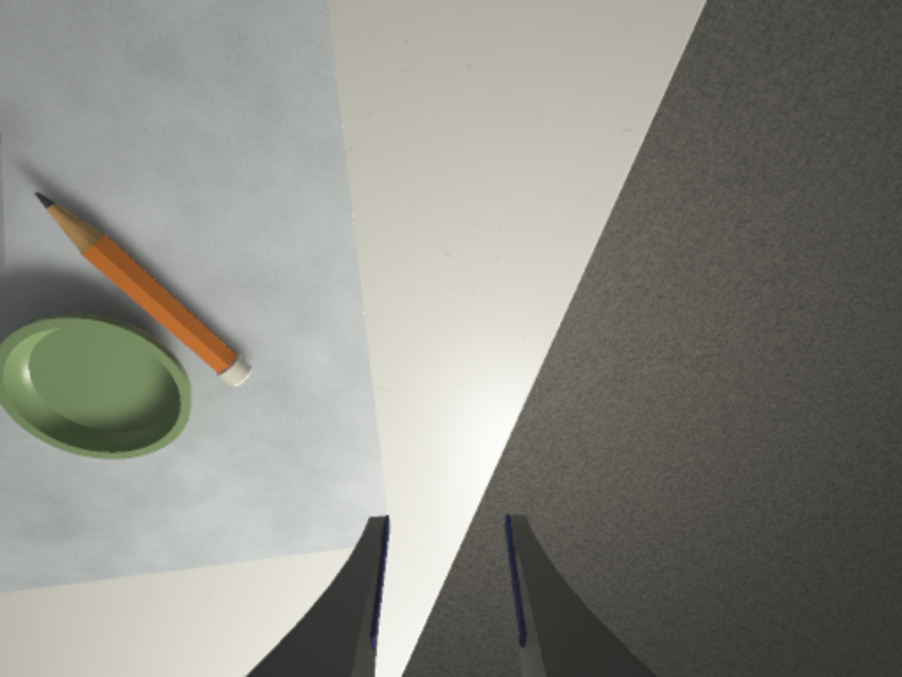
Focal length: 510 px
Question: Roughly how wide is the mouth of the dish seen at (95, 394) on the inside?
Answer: ~5.9 centimeters

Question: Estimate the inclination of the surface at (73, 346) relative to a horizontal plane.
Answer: ~0°

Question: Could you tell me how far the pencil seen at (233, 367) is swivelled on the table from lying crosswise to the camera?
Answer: ~58°

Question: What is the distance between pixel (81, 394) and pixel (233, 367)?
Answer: ~6.2 centimeters

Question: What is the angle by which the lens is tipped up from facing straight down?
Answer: ~32°

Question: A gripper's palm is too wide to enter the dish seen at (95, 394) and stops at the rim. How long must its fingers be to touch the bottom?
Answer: ~0.8 centimeters

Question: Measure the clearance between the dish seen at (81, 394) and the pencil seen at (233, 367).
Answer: ~0.5 centimeters

